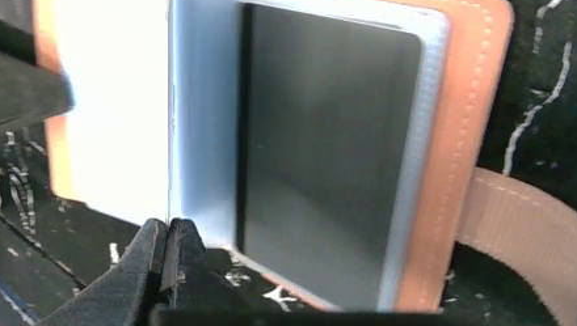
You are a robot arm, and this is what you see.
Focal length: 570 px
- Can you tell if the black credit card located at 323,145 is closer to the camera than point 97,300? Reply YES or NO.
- NO
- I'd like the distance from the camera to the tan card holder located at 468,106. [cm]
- Roughly 13.7cm from the viewpoint.
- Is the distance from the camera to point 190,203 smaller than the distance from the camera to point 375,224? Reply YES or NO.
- NO
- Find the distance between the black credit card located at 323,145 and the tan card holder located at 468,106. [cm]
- They're about 4.1cm apart.
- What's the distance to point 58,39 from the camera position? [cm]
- The depth is 20.2cm.
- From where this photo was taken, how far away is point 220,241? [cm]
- 19.8cm, roughly.
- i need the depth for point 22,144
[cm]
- Point 22,144 sits about 29.4cm away.
